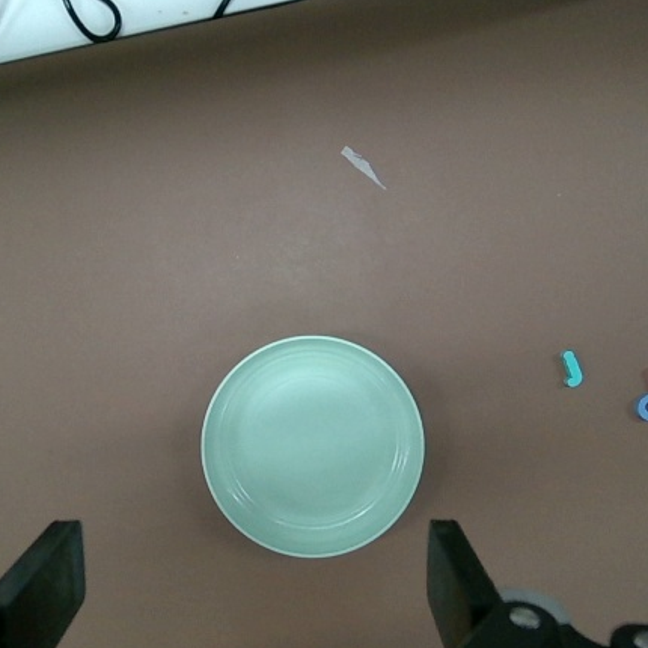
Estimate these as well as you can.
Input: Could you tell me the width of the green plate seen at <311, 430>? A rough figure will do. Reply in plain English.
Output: I'd estimate 20 centimeters.
